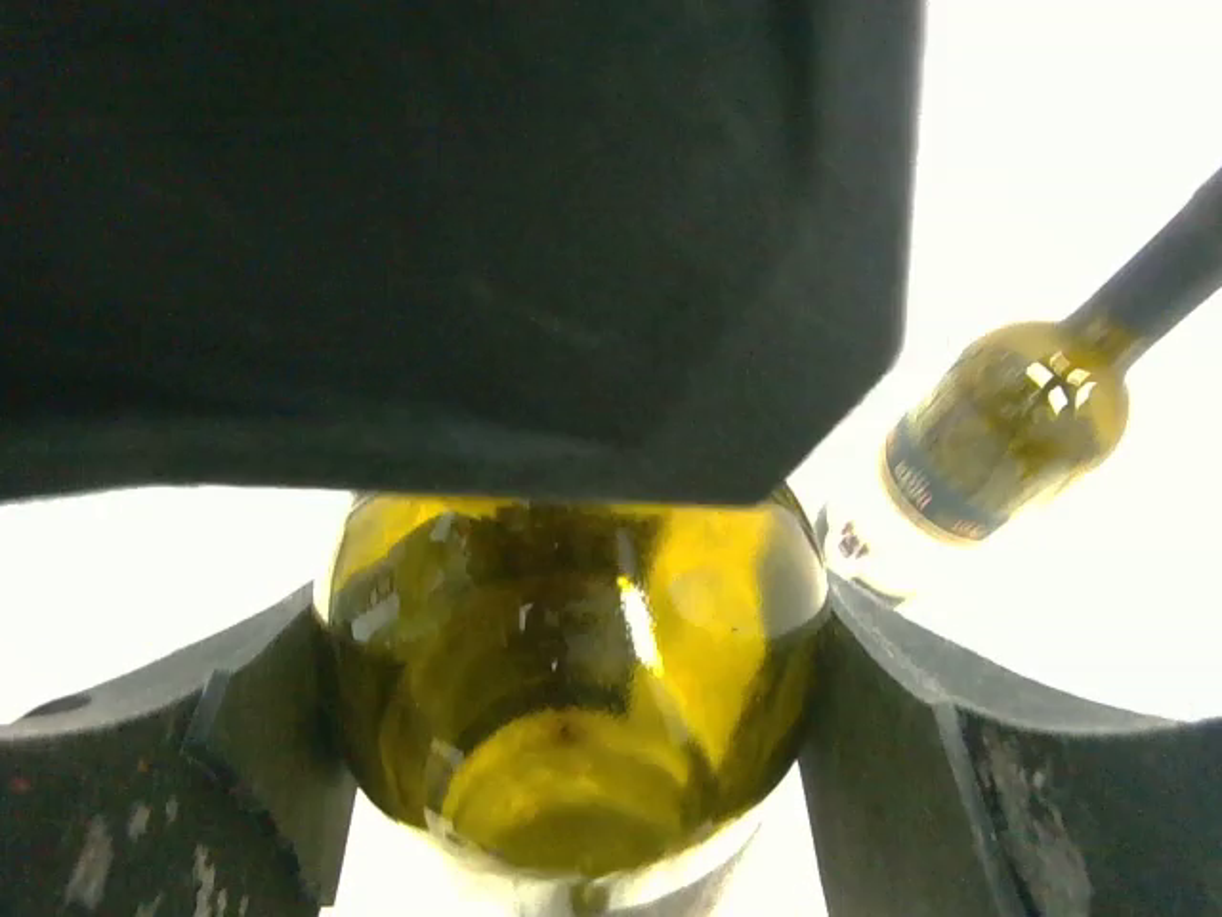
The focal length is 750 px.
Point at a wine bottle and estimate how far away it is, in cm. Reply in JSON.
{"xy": [1028, 409], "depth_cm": 29.2}
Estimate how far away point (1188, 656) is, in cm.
44.3
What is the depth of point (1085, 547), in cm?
48.4
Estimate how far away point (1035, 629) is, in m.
0.48
